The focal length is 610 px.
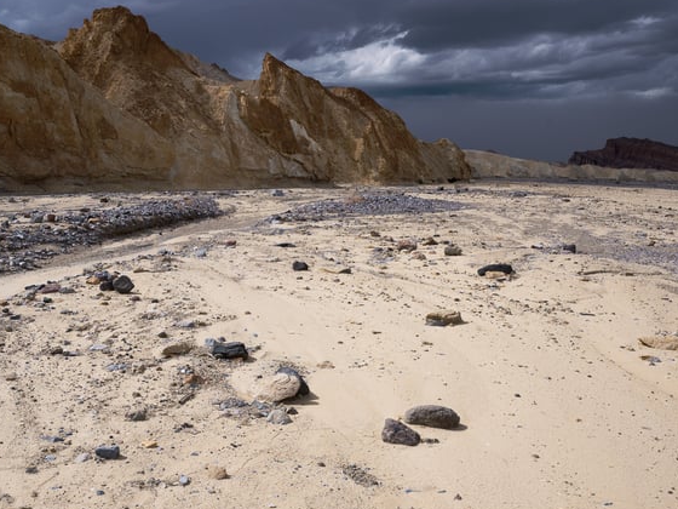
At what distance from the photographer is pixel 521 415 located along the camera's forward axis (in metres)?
3.64

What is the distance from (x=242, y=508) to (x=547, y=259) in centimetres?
715

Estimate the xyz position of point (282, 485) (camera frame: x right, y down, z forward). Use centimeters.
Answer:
(-26, 105, 271)

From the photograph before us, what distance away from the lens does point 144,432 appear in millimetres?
3153

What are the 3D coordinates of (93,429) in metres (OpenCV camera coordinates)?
(-1.34, 0.96, 3.15)

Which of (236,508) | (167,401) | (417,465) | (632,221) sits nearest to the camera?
(236,508)

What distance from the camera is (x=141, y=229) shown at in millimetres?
12371

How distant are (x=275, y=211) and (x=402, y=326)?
37.0ft

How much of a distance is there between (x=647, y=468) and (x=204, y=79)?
34.0 meters

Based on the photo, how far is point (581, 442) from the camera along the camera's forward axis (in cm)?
335

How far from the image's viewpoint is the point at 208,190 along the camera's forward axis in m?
25.8

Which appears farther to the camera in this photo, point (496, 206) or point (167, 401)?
point (496, 206)

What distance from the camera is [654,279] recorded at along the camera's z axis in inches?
303

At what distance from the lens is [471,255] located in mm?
9036

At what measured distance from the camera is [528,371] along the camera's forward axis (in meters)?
4.34

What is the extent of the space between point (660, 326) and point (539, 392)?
2.28 m

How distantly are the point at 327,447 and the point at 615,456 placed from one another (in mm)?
1449

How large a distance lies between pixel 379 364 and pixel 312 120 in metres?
34.7

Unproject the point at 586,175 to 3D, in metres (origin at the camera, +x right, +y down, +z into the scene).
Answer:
(22.86, -7.34, 61.29)

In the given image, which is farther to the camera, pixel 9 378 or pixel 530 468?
pixel 9 378

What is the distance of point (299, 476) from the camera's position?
9.17 ft

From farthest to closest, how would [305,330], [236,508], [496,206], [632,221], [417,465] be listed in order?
[496,206] > [632,221] > [305,330] > [417,465] > [236,508]
